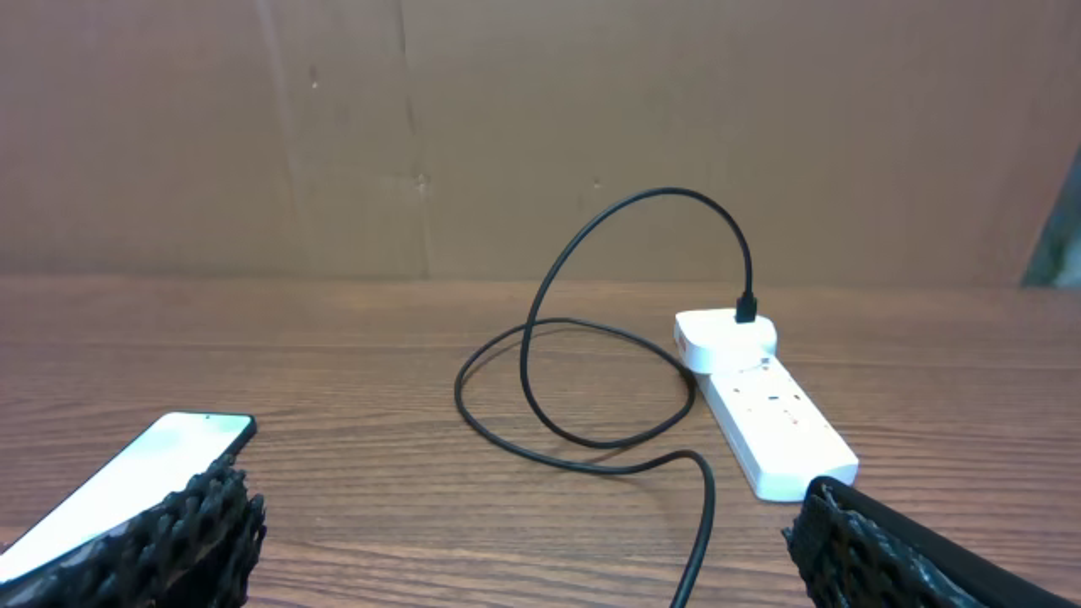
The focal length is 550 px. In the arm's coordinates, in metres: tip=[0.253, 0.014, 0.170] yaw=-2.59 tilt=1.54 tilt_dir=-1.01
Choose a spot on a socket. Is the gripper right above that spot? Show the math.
Socket: pixel (769, 406)
Going straight down, the gripper lands: below the picture
Offset right in the picture: about 0.154 m
Offset up in the picture: about 0.233 m
Picture right, in the arm's axes = (cos(yaw), sin(yaw)) = (cos(-2.59), sin(-2.59)) = (-0.852, -0.524)
Picture up, in the arm's axes = (-sin(yaw), cos(yaw)) = (0.524, -0.852)
Move = offset right * picture right + offset up * picture up = 0.154 * (-0.852, -0.524) + 0.233 * (0.524, -0.852) = (-0.009, -0.279) m
Goal = tip + move = (0.253, 0.014) + (-0.009, -0.279) = (0.244, -0.265) m
Length of the move = sqrt((-0.009)^2 + (-0.279)^2) = 0.279 m
Lined up (within 0.02 m)? 0.279 >= 0.02, so no
